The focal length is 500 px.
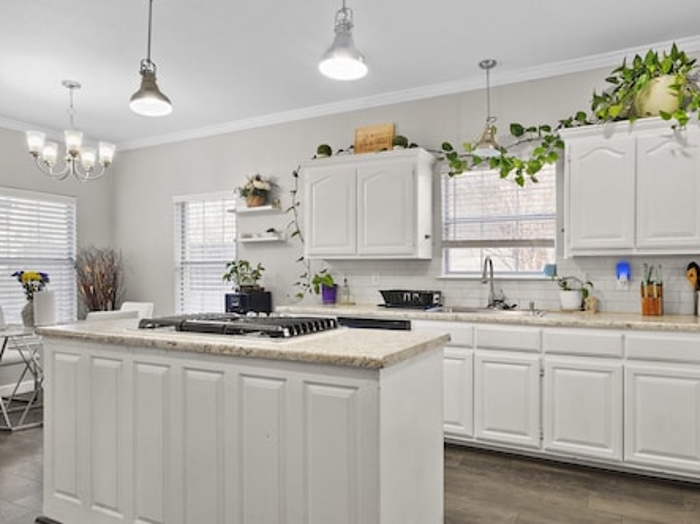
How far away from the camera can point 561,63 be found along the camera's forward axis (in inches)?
143

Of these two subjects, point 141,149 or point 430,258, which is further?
point 141,149

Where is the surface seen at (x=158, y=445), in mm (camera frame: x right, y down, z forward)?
(-775, 756, 2090)

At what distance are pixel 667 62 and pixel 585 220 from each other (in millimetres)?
1047

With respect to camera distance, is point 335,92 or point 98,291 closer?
point 335,92

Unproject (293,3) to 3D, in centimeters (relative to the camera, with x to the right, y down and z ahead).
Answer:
(-32, -151, 303)

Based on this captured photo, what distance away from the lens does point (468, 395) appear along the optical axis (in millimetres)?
3265

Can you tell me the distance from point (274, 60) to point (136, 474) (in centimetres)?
293

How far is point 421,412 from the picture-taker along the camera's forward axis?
74.6 inches

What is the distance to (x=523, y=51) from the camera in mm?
3504

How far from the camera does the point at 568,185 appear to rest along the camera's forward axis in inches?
131

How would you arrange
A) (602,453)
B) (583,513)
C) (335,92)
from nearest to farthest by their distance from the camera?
(583,513), (602,453), (335,92)

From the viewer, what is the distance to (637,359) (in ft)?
8.95

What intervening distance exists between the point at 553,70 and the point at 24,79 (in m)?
4.14

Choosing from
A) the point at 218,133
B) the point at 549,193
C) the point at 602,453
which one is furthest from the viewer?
the point at 218,133

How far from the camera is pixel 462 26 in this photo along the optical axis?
3.21 metres

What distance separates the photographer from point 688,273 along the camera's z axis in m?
3.12

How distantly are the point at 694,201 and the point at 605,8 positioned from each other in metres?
1.28

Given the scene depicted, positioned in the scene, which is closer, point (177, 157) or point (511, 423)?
point (511, 423)

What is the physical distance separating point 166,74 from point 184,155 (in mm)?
1717

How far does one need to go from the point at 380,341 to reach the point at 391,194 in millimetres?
2254

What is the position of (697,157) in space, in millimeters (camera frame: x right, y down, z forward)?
(2107, -636, 2868)

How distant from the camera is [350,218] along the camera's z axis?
4.20m
